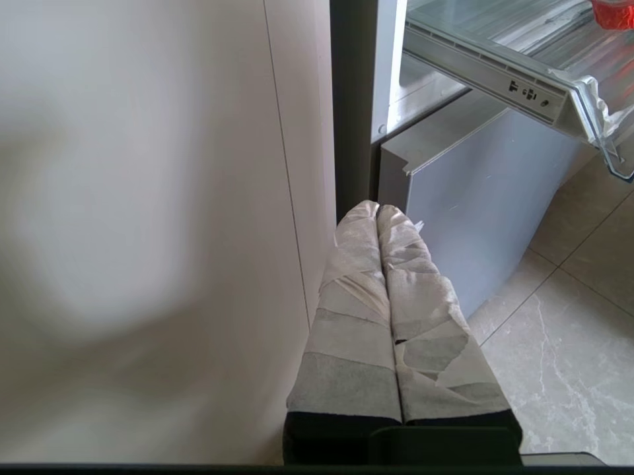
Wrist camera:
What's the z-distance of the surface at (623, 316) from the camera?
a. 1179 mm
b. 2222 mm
a. 1179 mm
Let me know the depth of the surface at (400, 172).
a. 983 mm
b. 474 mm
b. 474 mm
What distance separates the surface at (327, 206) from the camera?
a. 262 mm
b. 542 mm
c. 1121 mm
b. 542 mm
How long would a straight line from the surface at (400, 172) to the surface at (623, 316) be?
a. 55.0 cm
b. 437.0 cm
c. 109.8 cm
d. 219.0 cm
c. 109.8 cm
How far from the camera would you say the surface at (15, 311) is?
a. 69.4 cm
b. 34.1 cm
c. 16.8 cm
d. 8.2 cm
b. 34.1 cm
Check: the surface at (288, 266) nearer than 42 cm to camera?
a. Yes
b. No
b. No
